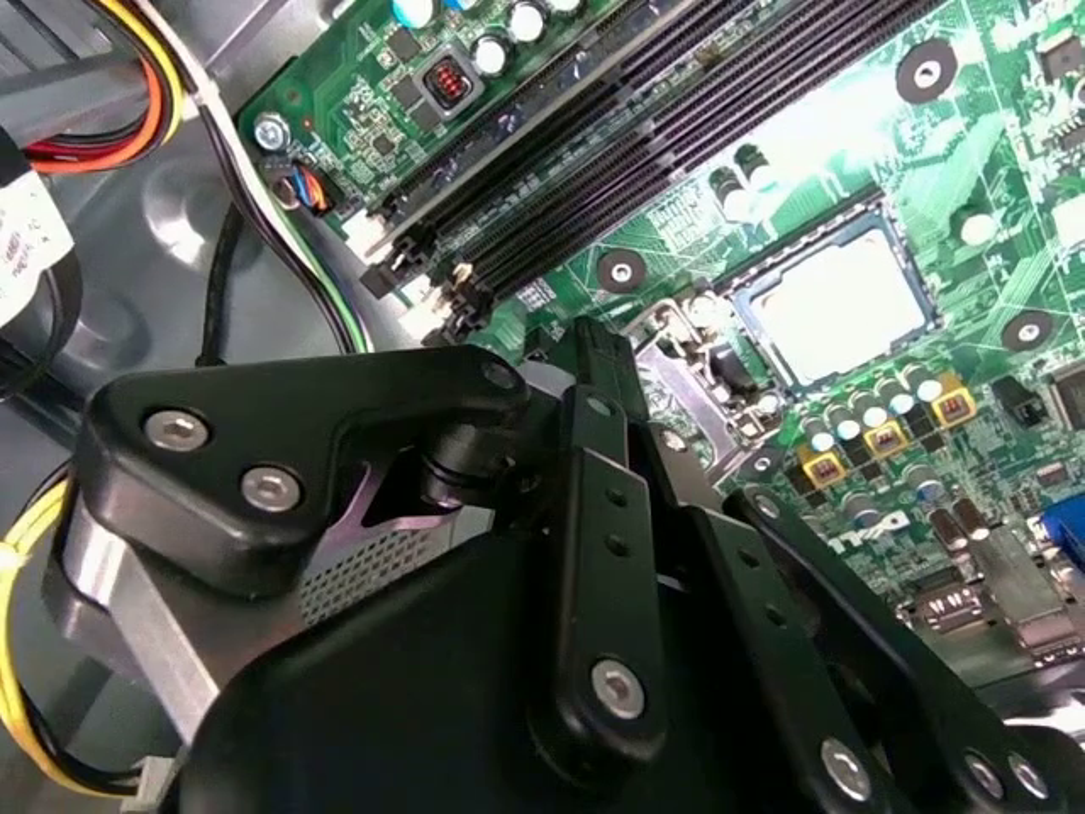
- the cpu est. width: 3.3 centimetres
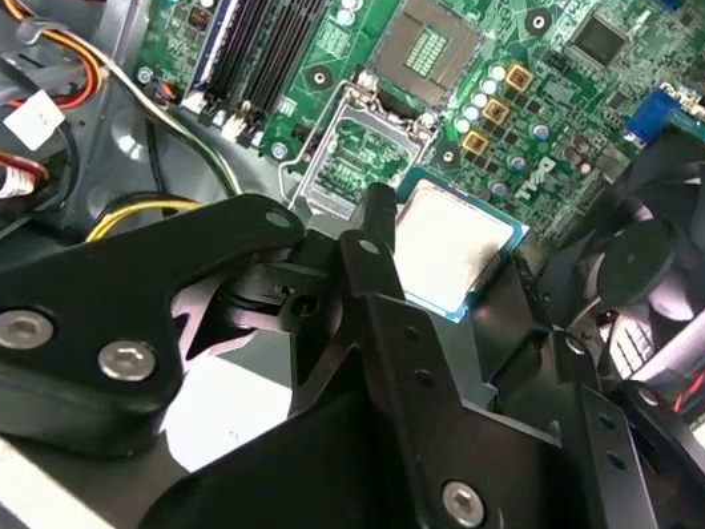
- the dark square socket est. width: 4.0 centimetres
